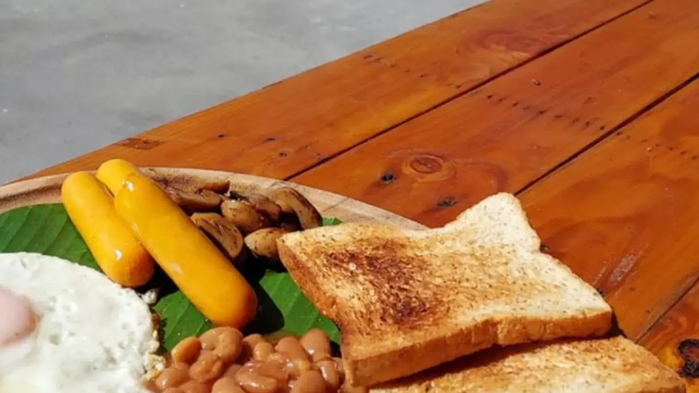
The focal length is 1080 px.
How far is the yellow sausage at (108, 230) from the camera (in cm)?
48.2
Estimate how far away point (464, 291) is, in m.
0.447
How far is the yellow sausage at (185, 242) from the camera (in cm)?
46.6
